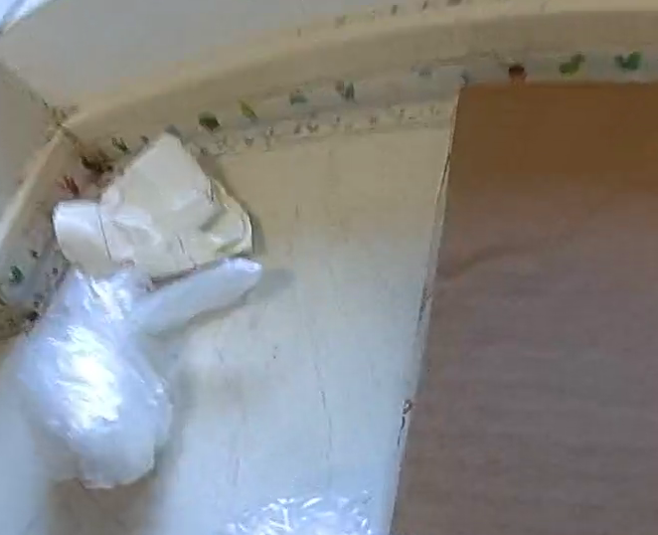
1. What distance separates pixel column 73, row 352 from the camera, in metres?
0.197
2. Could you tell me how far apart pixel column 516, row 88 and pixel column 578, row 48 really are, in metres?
0.031
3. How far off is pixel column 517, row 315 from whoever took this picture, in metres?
0.179
